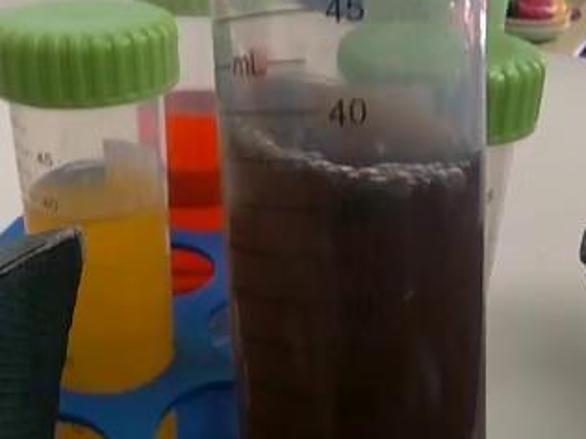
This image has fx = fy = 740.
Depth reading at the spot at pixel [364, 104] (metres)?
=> 0.07
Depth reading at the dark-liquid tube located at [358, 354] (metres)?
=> 0.08
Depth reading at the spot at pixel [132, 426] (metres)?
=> 0.14
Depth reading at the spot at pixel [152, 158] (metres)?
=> 0.14
